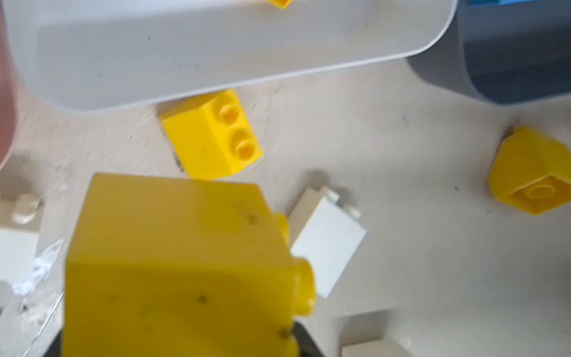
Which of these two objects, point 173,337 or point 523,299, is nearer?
point 173,337

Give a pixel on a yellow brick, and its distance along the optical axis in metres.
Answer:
(174, 275), 0.070 metres

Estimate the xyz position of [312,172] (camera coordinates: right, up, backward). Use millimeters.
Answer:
(11, 4, -237)

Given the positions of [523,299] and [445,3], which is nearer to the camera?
[445,3]

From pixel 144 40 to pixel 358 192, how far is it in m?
0.139

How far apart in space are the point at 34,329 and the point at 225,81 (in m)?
0.140

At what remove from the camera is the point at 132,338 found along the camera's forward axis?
7.2 cm

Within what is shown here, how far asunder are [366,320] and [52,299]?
6.72 inches

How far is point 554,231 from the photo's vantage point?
32.4 centimetres

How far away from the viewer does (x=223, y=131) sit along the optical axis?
7.07 inches

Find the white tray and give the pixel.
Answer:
(254, 70)

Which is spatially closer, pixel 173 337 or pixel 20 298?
pixel 173 337

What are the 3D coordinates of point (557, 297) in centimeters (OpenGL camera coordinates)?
(16.2, -6.3, -33.7)

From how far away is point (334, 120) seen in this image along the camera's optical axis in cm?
23.6

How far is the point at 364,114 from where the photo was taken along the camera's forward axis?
243 mm

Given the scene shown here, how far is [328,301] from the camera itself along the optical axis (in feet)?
0.853

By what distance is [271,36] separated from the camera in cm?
20.4

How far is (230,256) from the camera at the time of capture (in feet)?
0.247

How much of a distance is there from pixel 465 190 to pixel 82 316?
0.254 metres
